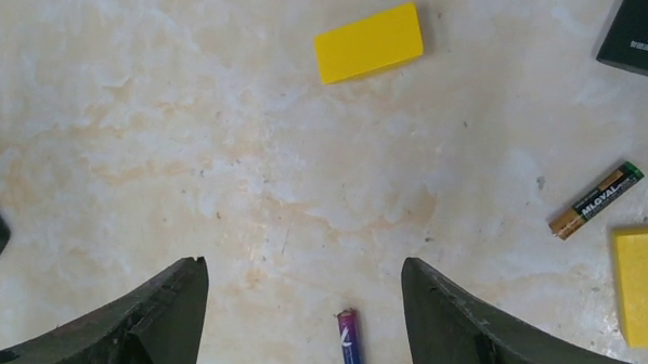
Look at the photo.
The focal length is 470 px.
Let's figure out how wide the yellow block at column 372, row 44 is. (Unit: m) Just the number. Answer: 0.025
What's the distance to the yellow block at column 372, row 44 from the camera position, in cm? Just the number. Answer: 22.8
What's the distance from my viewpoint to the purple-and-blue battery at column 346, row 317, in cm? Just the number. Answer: 26.0
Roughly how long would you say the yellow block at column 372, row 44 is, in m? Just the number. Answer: 0.053
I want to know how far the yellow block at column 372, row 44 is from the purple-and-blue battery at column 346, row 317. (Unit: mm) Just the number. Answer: 145
